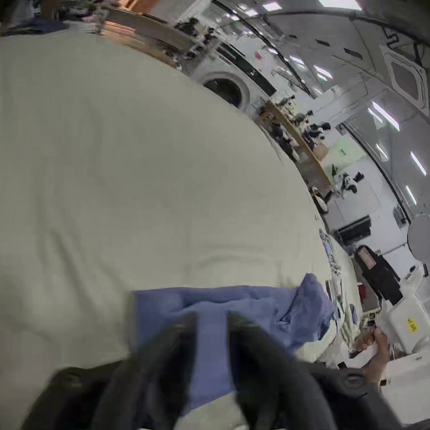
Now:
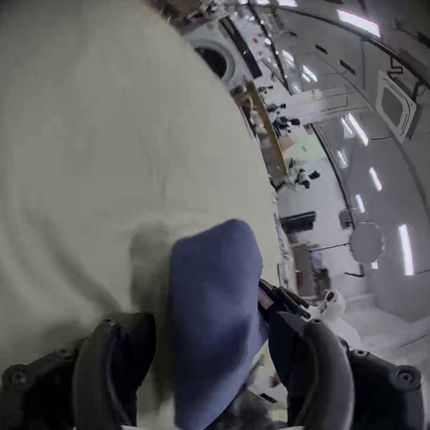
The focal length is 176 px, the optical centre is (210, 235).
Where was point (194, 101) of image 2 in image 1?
[210, 150]
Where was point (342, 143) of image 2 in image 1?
[376, 134]
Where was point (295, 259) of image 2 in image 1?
[356, 272]
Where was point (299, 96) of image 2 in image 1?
[322, 98]
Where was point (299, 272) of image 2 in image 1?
[361, 285]
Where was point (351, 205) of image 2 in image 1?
[403, 199]
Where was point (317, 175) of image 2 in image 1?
[361, 176]
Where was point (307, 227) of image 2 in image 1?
[364, 234]
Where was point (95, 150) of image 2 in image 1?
[134, 222]
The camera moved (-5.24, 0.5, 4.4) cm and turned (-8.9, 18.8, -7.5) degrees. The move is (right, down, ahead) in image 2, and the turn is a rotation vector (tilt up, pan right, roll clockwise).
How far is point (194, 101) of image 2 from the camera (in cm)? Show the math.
In image 1: (210, 150)
Lens distortion: too large to triangulate
Estimated depth ≈ 27.3 cm
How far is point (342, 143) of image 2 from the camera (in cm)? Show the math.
In image 1: (376, 134)
Lens distortion: too large to triangulate
Estimated depth ≈ 502.8 cm
